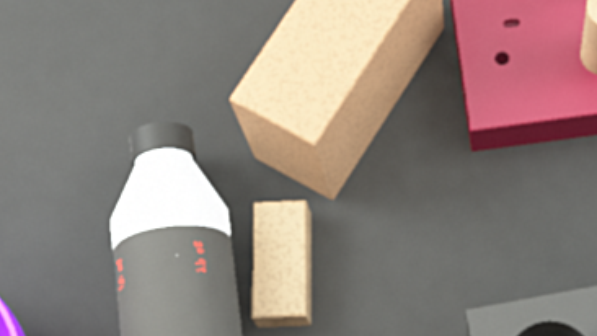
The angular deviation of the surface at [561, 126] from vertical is 1 deg.
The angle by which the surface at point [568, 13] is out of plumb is 90 deg.
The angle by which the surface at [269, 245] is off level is 0 deg.
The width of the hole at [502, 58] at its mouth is 0.7 cm.
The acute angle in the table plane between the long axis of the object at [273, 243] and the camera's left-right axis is 90 deg.
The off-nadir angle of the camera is 23 deg.
